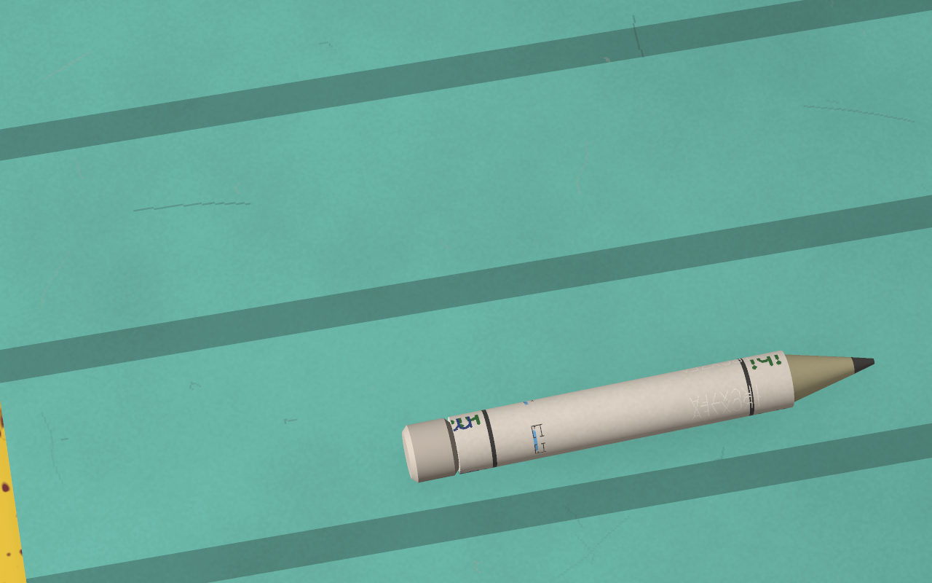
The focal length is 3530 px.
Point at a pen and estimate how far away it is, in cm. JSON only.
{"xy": [618, 412], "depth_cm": 65.6}
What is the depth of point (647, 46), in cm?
70.0
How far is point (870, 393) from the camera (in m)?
0.670
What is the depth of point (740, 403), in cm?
65.9
